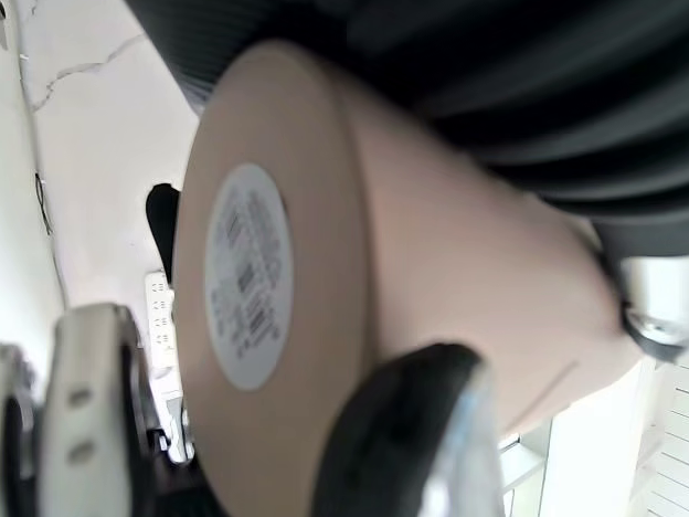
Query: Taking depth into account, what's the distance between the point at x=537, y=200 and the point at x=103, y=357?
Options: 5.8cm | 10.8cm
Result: 10.8cm
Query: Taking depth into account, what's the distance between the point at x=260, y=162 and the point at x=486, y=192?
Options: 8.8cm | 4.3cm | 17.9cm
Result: 4.3cm
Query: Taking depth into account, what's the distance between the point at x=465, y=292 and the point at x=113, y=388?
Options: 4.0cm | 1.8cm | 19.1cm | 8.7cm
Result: 8.7cm
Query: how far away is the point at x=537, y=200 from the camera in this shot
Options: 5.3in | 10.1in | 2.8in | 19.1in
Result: 2.8in
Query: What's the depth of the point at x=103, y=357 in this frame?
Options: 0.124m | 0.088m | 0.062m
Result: 0.088m
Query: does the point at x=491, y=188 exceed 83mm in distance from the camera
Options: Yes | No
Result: No
